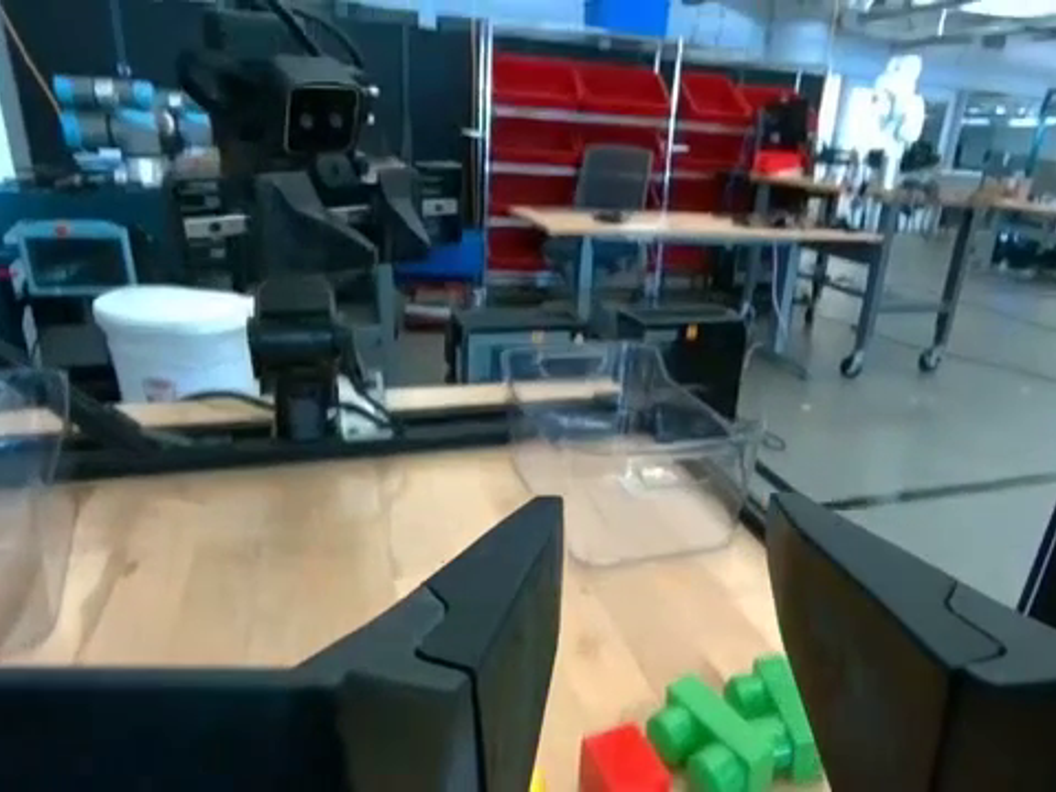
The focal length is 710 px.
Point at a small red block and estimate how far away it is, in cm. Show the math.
Position in the image: (625, 751)
Endpoints: (581, 757), (656, 757)
Apparent size = 656 - 581 = 75 px
Real size ≈ 3.7 cm
Depth = focal length · real size / apparent size = 710 · 3.7 / 75 = 35.0 cm
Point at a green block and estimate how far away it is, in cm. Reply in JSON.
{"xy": [777, 691], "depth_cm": 40.3}
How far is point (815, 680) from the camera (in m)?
0.086
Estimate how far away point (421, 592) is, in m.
0.072
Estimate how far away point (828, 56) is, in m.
5.036
